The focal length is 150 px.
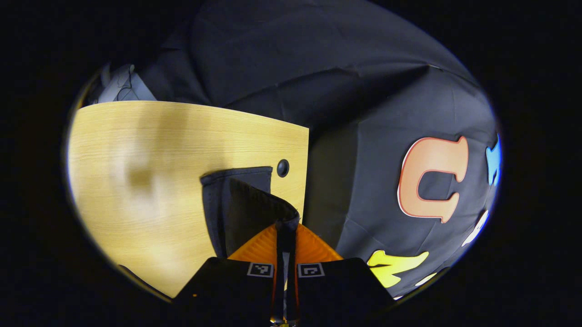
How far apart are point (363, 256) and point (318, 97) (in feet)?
2.293

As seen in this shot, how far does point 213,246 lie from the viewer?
0.240 meters

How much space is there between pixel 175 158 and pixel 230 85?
1.730ft

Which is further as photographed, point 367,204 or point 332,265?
point 367,204

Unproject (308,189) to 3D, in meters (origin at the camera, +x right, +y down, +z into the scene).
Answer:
(0.069, 0.102, 0.549)

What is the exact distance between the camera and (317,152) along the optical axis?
1.638ft

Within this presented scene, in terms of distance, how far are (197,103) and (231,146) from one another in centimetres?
59.7

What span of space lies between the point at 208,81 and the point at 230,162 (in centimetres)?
56.8

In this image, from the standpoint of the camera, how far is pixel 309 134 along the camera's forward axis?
0.521 metres

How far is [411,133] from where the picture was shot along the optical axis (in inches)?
11.64

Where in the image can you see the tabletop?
(150, 159)

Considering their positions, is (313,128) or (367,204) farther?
(313,128)

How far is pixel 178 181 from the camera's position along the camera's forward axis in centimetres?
18.8

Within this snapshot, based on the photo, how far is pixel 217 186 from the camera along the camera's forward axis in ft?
0.792

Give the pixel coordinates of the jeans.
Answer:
(241, 204)

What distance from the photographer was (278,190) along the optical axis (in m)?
0.417

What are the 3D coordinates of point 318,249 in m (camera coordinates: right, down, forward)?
(0.021, 0.069, 0.089)

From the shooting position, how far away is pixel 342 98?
401 millimetres
